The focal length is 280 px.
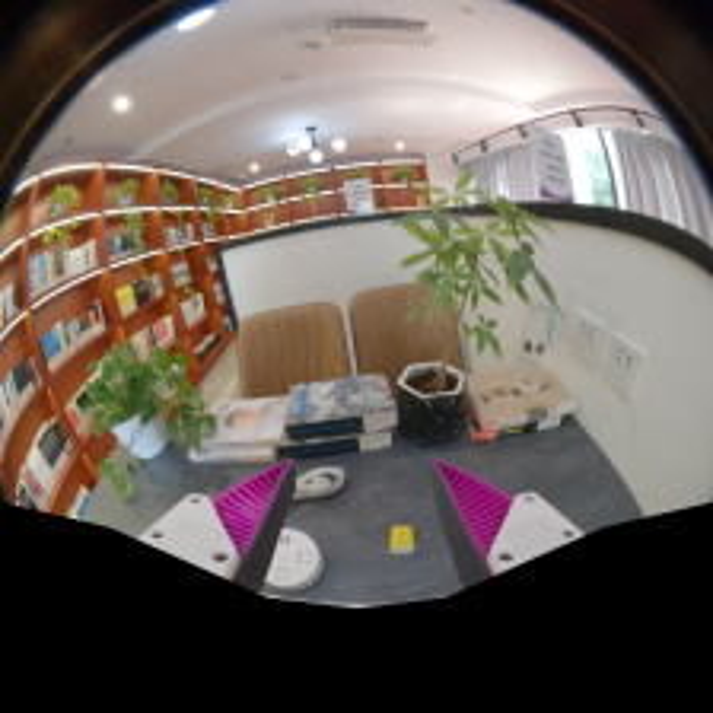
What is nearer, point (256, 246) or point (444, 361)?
point (444, 361)

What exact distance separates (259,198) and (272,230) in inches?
143.06

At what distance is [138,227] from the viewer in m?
1.558

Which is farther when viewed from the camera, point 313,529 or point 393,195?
point 393,195

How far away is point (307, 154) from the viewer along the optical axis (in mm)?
3264

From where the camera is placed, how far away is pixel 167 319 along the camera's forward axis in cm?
219.4

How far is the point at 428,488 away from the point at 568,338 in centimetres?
42.2

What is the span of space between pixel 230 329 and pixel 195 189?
76.98 inches

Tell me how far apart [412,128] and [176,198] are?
2.725 meters

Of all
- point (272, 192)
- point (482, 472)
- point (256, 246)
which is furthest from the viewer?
point (272, 192)

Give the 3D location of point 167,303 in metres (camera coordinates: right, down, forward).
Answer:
(-1.830, -0.498, 2.187)

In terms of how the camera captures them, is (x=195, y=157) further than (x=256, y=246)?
Yes

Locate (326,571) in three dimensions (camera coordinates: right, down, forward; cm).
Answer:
(-4.3, 30.0, 29.7)

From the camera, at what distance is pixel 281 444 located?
506 mm

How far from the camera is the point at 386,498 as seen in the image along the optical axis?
409mm

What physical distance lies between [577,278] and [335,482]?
1.911 feet

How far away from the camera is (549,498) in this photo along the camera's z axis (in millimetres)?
323

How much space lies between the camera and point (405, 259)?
0.527 metres

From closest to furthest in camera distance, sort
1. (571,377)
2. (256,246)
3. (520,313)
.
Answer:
(571,377), (520,313), (256,246)

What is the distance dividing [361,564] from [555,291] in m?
0.631

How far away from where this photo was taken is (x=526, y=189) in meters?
2.201

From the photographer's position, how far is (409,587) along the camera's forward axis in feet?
0.853

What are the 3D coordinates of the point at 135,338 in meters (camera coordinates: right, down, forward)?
(-1.810, -0.136, 1.719)
